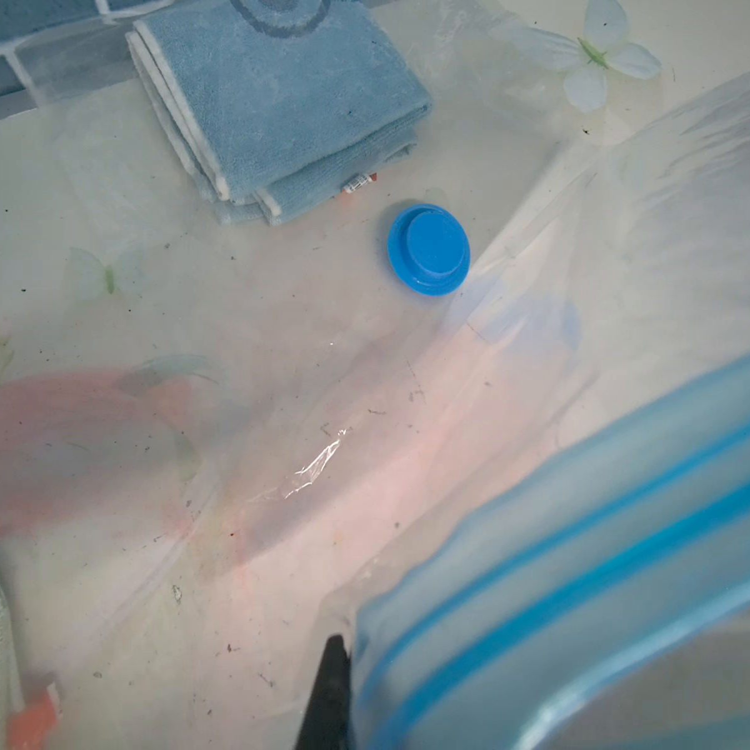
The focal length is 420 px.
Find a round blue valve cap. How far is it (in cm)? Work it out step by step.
Pixel: (427, 238)
Edge pixels: (397, 218), (461, 282)
Size in the image = √((461 − 397)² + (282 − 218)²) = 91 px
Real size ≈ 5.4 cm
Distance = focal length × real size / size in the image = 420 × 5.4 / 91 = 24.9 cm
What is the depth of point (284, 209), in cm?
24.9
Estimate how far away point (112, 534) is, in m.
0.208
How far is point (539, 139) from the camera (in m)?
0.289
